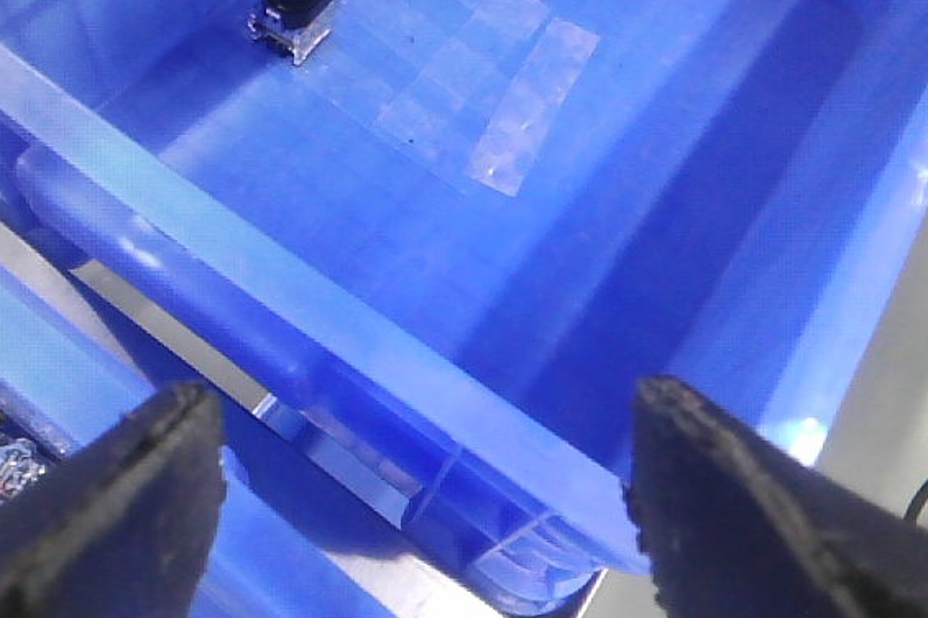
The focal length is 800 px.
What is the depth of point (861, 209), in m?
0.232
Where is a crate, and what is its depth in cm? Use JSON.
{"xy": [598, 150], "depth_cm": 43.7}
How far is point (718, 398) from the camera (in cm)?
24.8
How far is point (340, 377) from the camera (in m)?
0.219
